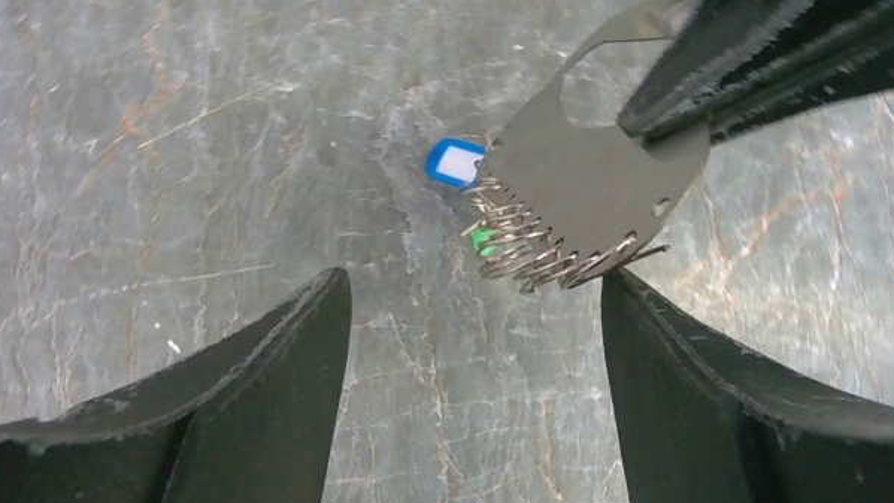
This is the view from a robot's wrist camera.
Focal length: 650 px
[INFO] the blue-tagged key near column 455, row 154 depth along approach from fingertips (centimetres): 13.1
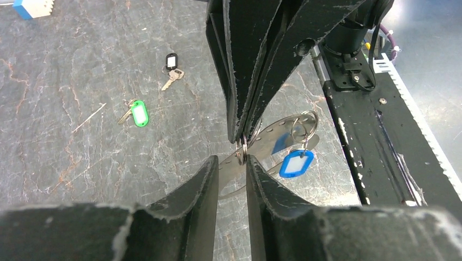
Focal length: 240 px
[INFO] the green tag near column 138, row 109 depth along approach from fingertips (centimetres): 18.9
